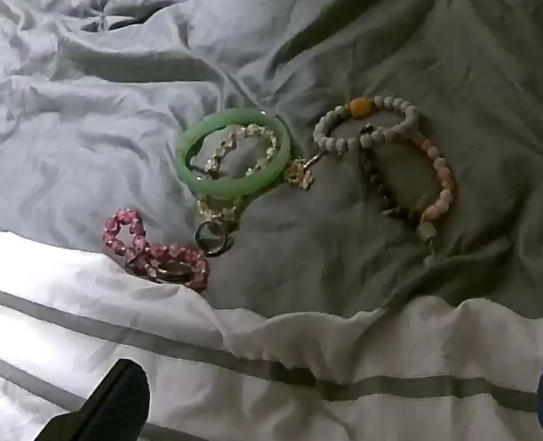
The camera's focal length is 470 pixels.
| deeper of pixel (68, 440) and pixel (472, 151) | Pixel (472, 151) |
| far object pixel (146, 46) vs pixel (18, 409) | Pixel (146, 46) |
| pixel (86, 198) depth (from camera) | 12.1 inches |
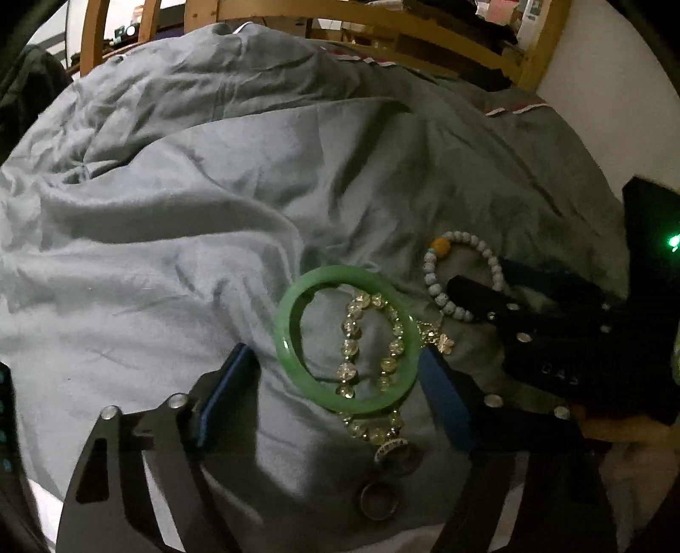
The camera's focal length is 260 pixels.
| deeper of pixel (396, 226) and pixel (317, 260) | Pixel (396, 226) |
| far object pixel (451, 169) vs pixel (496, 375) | Pixel (451, 169) |
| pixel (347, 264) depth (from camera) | 5.5 inches |
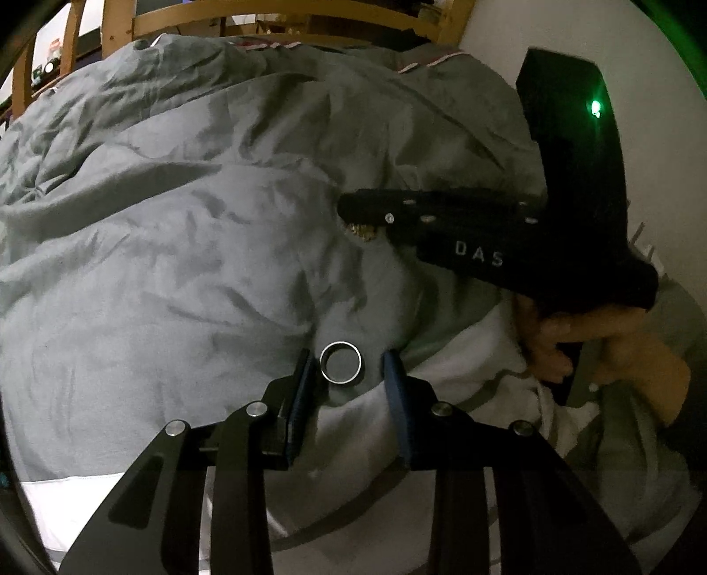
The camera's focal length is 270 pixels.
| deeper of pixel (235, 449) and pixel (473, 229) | Pixel (473, 229) |
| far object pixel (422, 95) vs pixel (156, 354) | Pixel (422, 95) |
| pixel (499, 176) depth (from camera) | 9.1 inches |
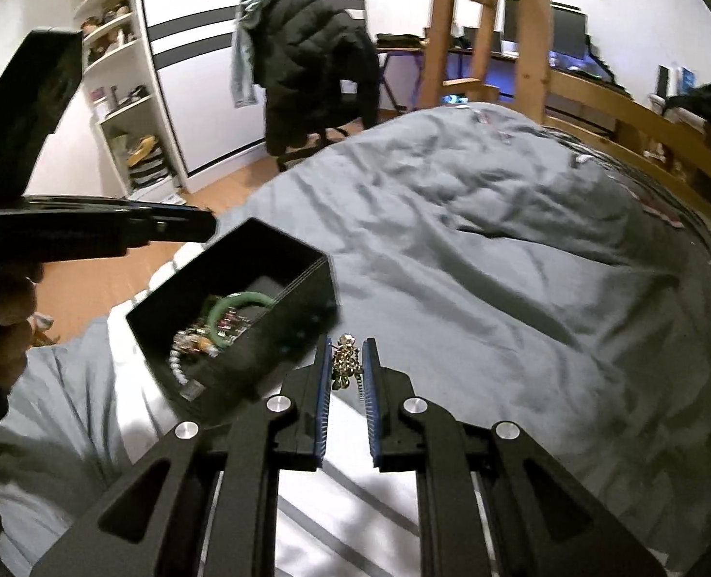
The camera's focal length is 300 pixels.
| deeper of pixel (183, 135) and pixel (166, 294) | Pixel (183, 135) |
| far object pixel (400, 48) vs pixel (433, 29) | Pixel (400, 48) |
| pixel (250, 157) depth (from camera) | 74.1 inches |
